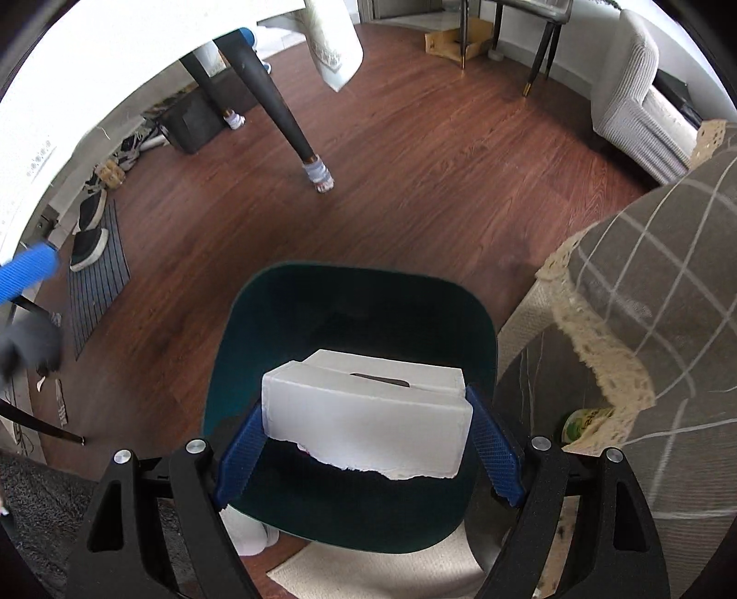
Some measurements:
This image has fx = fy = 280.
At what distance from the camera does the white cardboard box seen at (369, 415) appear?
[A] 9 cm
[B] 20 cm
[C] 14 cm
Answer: [A]
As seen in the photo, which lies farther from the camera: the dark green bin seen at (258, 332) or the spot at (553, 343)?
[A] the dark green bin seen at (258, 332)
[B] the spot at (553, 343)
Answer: [B]
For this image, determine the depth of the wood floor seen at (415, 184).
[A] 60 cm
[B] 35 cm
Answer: [A]
